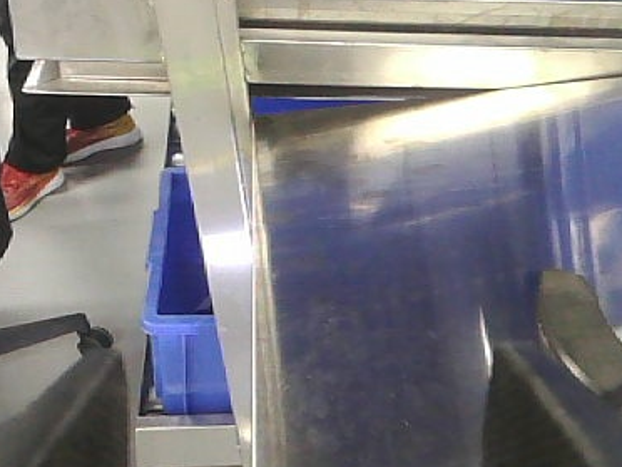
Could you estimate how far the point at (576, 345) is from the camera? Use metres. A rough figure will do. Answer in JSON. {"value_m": 0.4}
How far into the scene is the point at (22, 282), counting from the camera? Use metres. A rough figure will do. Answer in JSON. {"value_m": 1.9}
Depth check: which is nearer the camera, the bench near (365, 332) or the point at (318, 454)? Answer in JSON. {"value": "point at (318, 454)"}
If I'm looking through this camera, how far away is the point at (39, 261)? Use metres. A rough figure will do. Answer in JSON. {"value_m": 1.9}
